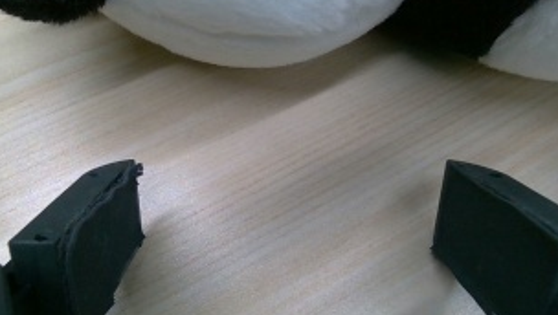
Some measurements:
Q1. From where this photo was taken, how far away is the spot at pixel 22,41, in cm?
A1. 13.4

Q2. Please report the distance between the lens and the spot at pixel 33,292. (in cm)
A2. 5.9

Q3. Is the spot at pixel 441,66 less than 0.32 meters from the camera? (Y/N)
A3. Y.

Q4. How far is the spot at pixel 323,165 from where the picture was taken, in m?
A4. 0.116

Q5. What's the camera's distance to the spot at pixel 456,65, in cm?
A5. 13.7

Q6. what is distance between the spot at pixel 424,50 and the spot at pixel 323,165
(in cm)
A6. 5.9

